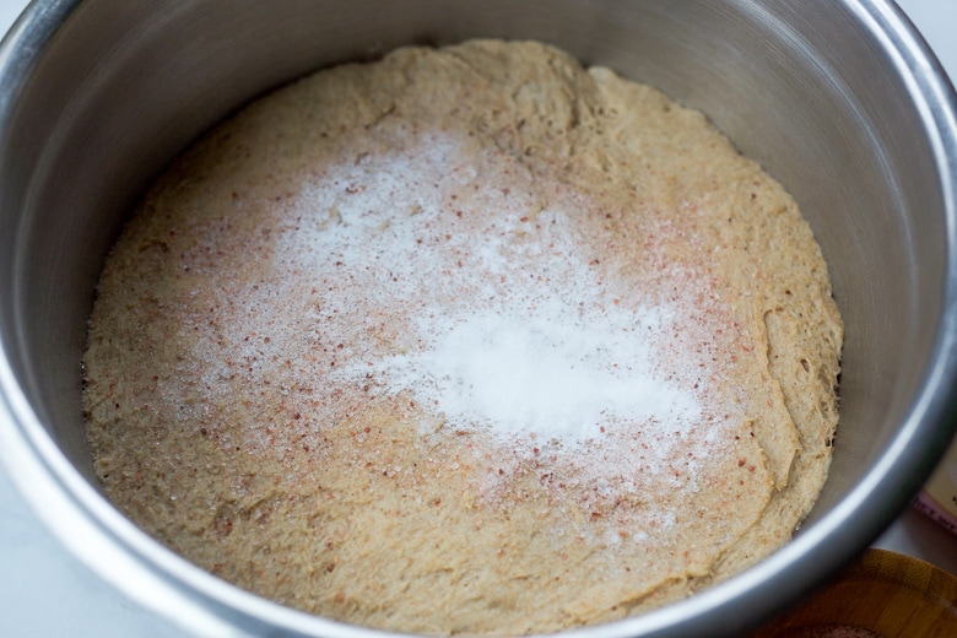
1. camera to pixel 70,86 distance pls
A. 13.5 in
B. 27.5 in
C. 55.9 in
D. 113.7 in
A
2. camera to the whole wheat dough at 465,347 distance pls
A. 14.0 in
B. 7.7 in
A
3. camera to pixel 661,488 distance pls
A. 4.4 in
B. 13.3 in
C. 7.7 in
B
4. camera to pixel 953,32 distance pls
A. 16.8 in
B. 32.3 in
A
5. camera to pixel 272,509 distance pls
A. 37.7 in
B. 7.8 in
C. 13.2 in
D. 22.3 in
C
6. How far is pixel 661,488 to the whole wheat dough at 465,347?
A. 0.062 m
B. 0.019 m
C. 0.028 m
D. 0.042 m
A
